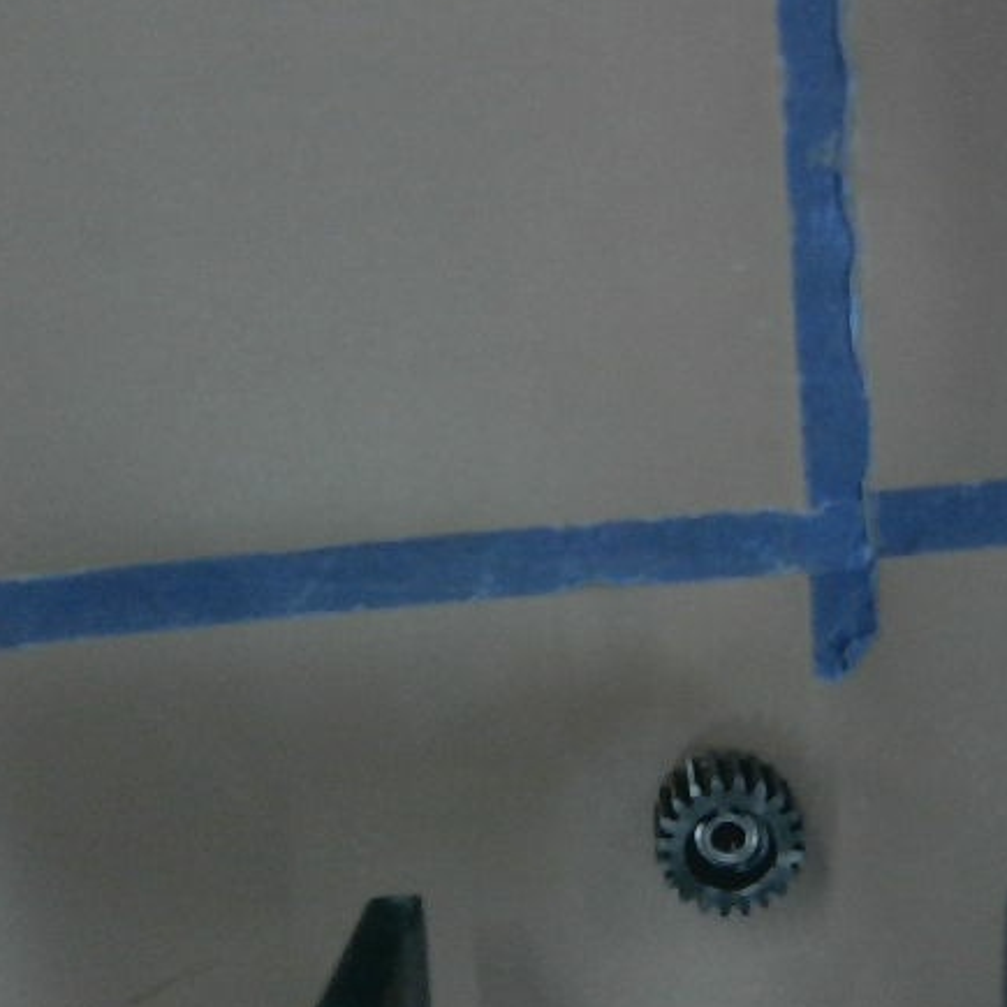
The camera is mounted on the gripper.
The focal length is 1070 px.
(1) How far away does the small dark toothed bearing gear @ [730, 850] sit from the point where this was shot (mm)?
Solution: 161 mm from the camera.
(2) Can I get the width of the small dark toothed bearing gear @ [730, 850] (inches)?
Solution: It measures about 0.9 in.
